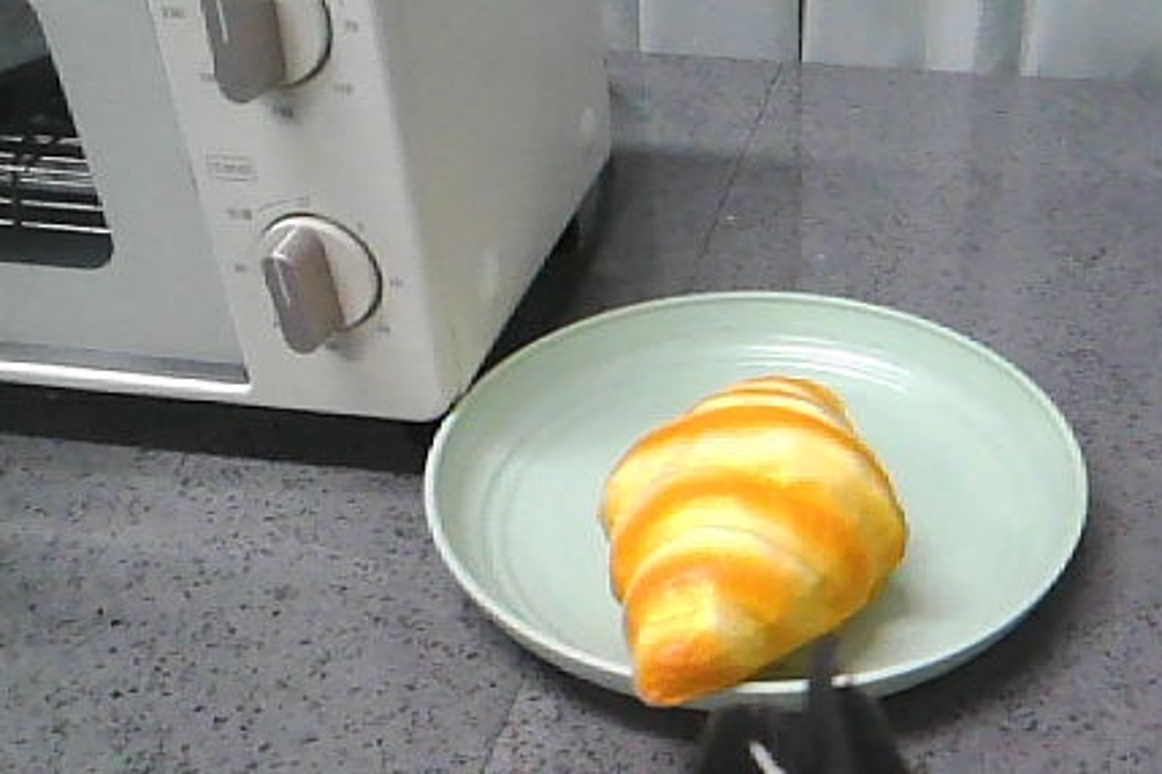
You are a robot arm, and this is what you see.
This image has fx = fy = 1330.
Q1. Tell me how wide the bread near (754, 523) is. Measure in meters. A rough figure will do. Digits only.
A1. 0.08

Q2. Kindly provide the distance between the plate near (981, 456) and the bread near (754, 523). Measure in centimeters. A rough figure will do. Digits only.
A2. 13

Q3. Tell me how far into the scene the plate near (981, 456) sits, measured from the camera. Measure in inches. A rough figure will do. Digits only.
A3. 17

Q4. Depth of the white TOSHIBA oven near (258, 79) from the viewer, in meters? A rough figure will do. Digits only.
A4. 0.34

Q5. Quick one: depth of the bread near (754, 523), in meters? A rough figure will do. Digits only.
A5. 0.33

